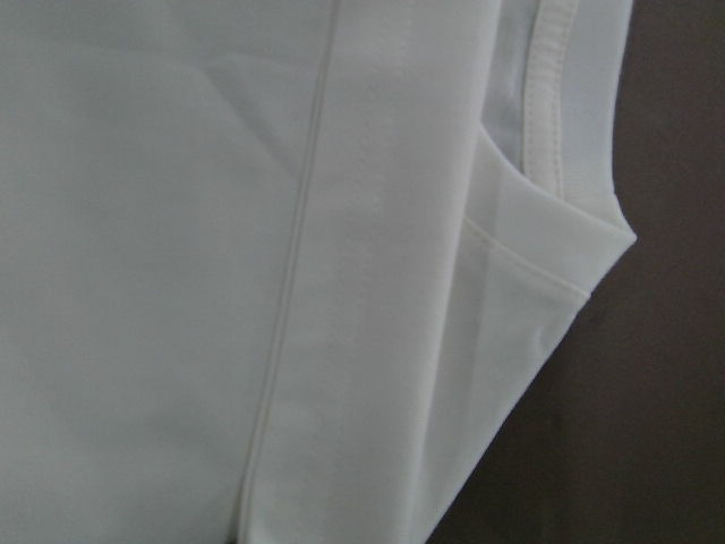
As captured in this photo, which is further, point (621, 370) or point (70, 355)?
point (621, 370)

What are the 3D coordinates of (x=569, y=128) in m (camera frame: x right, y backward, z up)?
(0.061, -0.155, 0.042)

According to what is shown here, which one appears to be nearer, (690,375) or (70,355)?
(70,355)

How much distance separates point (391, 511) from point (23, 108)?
0.483ft

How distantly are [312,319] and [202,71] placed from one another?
0.241 ft

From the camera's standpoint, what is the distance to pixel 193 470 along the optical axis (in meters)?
0.142

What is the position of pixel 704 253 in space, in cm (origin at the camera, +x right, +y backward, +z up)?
(10.6, -16.3, 0.5)

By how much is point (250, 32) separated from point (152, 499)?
12.9cm

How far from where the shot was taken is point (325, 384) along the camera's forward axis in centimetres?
14.6

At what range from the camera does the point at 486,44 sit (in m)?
0.150

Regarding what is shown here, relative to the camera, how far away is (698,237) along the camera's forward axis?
0.534ft

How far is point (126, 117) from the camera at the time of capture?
139 mm

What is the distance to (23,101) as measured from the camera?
5.36 inches

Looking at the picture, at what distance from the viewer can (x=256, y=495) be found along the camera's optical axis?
0.470ft

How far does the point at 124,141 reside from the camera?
0.139m

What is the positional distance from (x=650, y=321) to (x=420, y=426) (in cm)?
7.8

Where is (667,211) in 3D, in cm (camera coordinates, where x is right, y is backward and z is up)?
(9.4, -16.1, 1.8)

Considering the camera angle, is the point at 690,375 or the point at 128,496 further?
the point at 690,375

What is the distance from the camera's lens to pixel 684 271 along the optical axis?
16.2 cm

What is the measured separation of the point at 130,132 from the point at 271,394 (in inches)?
3.16

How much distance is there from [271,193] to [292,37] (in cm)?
4.3
